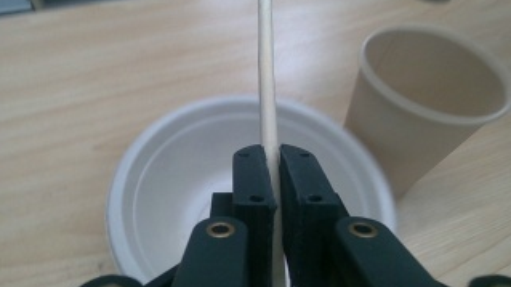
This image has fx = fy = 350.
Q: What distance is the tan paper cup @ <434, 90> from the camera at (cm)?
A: 20.9 centimeters or so.
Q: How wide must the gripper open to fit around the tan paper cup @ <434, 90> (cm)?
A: Close to 7.9 centimeters.
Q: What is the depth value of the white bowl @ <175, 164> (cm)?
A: Close to 19.3 centimeters.
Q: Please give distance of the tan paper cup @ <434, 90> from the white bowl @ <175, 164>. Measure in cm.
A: Approximately 16.1 centimeters.
